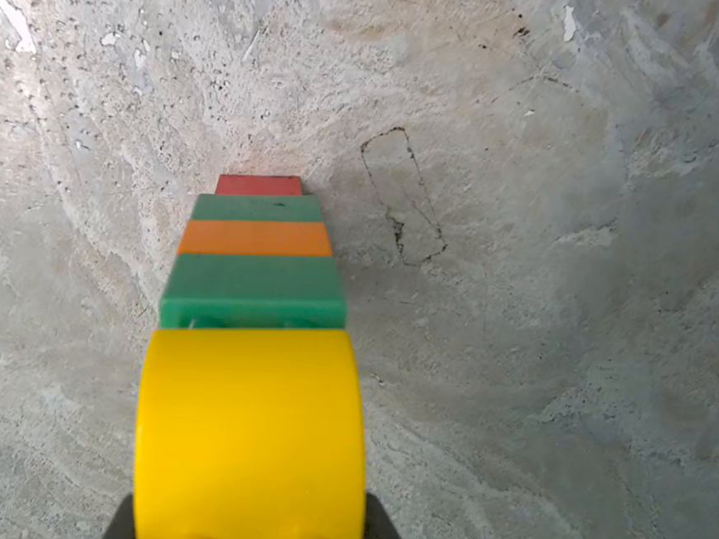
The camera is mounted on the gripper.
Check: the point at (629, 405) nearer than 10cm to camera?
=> no
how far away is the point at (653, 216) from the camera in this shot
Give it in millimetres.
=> 256mm.
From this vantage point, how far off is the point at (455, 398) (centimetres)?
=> Close to 27.6cm.
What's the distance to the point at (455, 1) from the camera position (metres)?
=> Close to 0.209m.
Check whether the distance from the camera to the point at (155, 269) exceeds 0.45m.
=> no
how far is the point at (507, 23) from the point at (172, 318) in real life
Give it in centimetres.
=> The distance is about 17.4cm.
